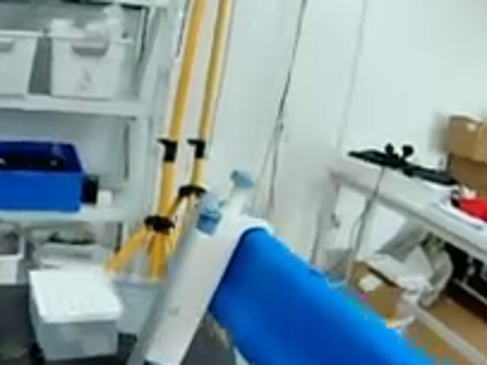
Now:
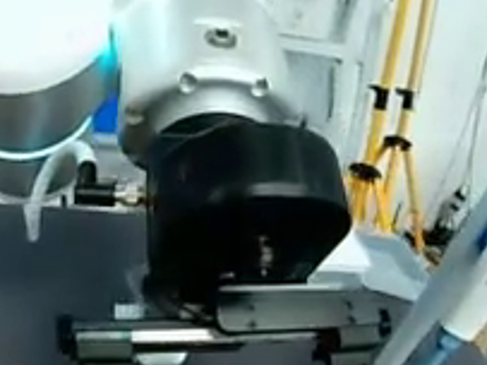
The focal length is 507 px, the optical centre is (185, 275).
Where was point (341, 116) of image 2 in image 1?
[136, 172]
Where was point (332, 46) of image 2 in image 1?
[124, 105]
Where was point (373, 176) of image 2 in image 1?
[167, 227]
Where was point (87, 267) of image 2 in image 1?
out of view
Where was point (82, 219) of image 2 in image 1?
out of view
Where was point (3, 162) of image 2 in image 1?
out of view
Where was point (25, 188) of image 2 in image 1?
out of view
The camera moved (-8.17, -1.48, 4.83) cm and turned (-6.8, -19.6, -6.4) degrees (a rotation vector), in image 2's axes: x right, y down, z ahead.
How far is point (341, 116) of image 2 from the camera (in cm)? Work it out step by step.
In image 1: (136, 172)
Lens distortion: too large to triangulate
Depth by eye ~ 211.6 cm
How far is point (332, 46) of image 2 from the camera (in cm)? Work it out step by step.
In image 1: (124, 105)
Lens distortion: too large to triangulate
Depth by eye ~ 159.4 cm
